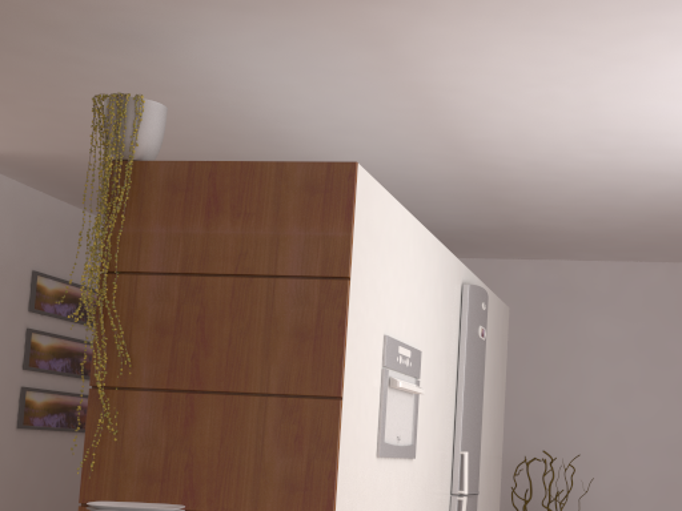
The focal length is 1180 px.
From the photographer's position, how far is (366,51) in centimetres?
441

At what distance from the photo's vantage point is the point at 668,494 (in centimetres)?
800

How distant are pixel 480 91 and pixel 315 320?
136 centimetres

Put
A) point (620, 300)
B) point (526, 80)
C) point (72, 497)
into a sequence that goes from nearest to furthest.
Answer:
point (526, 80) → point (72, 497) → point (620, 300)

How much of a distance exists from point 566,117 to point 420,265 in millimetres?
895

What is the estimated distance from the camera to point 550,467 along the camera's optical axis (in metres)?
8.25

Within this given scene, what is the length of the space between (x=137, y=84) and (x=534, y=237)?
3445 mm

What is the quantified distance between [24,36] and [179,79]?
64 cm

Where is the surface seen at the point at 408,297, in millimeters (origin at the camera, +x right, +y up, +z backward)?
(273, -170, -4782)

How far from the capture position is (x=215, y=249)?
13.5ft

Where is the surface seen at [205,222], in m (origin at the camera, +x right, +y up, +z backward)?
(-0.46, 0.11, -4.13)

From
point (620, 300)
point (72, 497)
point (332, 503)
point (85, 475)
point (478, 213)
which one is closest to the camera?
point (332, 503)

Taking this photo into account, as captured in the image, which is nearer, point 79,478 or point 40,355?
point 40,355

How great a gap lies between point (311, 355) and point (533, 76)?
1.45 metres

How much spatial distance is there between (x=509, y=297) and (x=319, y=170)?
472 centimetres

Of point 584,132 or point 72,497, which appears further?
point 72,497

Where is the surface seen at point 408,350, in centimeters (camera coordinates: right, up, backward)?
(27, -38, -476)

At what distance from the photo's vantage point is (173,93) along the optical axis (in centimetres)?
515

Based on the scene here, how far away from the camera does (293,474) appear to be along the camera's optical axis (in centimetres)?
389

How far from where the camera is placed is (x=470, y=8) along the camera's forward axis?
3916mm

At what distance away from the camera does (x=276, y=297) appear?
4.01 meters

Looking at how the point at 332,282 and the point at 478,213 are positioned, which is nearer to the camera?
the point at 332,282

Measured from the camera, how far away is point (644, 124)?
198 inches
